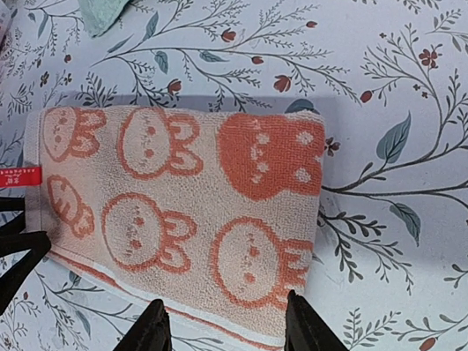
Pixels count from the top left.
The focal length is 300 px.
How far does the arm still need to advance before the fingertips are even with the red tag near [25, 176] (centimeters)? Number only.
12.4
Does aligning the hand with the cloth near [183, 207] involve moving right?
no
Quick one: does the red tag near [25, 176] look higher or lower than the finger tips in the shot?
higher
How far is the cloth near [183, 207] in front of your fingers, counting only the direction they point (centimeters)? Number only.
8.4
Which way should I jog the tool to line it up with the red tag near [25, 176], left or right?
left
